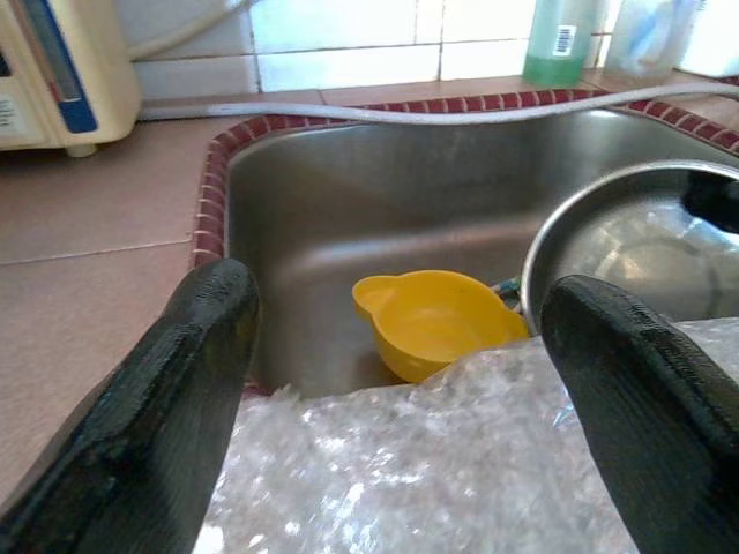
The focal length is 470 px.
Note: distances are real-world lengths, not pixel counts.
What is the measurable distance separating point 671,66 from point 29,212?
603mm

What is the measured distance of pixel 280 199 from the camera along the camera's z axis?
427 millimetres

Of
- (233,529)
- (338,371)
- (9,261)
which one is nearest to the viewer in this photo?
(233,529)

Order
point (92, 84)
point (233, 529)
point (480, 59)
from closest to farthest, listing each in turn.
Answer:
point (233, 529)
point (92, 84)
point (480, 59)

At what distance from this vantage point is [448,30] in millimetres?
484

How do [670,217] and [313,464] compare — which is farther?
[670,217]

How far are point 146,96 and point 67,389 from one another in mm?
358

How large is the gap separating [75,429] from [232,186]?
1.038 feet

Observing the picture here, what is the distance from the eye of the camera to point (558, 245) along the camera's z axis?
317 mm

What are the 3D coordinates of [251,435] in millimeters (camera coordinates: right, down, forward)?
(-33, 42, 125)

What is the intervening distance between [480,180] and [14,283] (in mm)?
394

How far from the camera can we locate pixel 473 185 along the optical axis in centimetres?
47.6

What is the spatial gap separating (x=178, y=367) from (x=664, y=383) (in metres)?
0.07

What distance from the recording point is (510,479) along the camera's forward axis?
0.386 feet

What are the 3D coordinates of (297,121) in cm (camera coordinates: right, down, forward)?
(-6.7, -13.8, 41.0)

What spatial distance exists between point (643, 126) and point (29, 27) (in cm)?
49.5

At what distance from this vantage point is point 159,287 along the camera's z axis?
0.22 meters

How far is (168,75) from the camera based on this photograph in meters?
0.44

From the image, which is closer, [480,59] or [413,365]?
[413,365]

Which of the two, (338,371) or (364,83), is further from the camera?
(364,83)

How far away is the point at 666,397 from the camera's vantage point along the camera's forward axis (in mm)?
65

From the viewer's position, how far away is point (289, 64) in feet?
1.51

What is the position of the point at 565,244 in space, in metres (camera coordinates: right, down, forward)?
(0.132, -0.023, 0.318)
